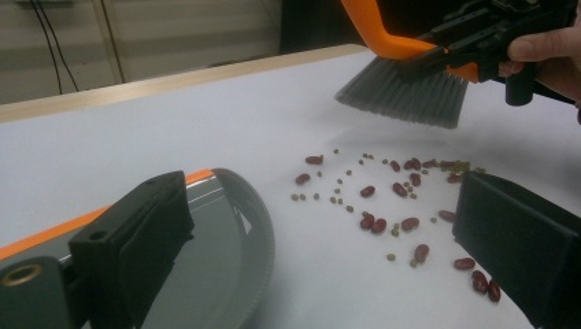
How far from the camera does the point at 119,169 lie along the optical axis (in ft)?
0.86

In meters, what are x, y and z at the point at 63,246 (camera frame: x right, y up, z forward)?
(-0.146, -0.052, 0.189)

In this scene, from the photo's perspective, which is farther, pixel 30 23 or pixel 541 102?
pixel 30 23

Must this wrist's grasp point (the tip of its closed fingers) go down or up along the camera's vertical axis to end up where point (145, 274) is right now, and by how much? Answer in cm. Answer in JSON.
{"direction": "down", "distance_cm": 1.8}

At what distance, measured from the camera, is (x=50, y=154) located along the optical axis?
0.27 meters

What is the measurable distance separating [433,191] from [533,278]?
22.1 centimetres

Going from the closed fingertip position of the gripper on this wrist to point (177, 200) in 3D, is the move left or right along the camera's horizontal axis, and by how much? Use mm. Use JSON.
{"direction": "left", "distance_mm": 41}

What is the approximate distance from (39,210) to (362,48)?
66.7 cm

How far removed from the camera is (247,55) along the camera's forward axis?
1.69m

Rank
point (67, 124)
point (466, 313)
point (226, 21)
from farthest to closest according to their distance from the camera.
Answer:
point (226, 21) > point (67, 124) > point (466, 313)

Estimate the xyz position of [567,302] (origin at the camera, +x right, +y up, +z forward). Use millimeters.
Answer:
(57, -28, 60)

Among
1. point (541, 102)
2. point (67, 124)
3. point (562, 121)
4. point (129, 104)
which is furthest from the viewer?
point (541, 102)

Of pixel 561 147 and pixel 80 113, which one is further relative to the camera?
pixel 561 147

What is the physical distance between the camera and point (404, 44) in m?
0.27

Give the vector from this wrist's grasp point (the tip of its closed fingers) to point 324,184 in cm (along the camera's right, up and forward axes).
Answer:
(2.0, -1.0, 15.5)

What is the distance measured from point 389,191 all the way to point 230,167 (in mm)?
146

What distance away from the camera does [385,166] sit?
298mm

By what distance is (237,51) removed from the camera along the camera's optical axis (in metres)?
1.64

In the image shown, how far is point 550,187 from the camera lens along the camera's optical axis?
295 millimetres

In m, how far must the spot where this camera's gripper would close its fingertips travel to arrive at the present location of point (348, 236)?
0.12

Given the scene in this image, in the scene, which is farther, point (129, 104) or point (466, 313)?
point (129, 104)

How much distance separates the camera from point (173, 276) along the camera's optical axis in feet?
0.60

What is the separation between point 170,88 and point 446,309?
1.408 feet

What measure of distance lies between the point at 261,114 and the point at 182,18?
128.2 cm

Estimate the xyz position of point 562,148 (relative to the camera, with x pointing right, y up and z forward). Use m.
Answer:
(0.331, 0.019, 0.360)

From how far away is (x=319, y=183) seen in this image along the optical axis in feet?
0.88

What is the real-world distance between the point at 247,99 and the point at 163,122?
0.11 m
